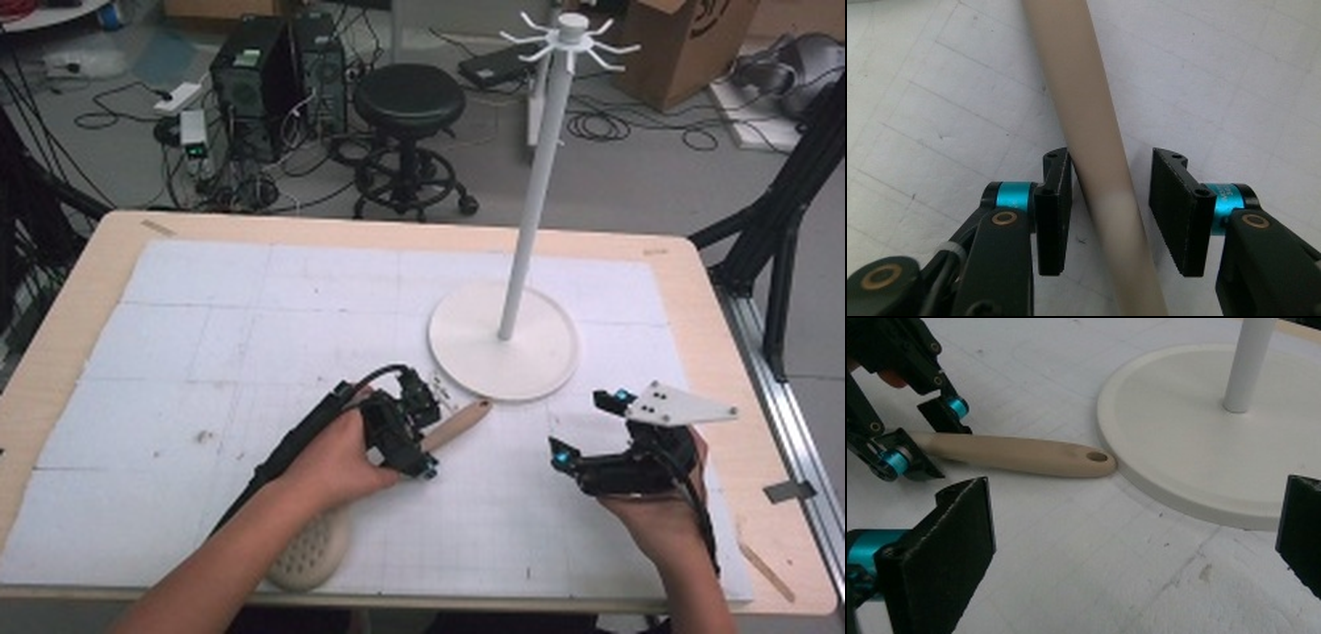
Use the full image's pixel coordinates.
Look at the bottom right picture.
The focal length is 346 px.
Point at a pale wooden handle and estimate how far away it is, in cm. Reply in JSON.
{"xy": [1017, 454], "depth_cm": 21.6}
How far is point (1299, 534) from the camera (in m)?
0.090
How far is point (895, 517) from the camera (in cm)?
20.5
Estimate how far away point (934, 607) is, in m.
0.070
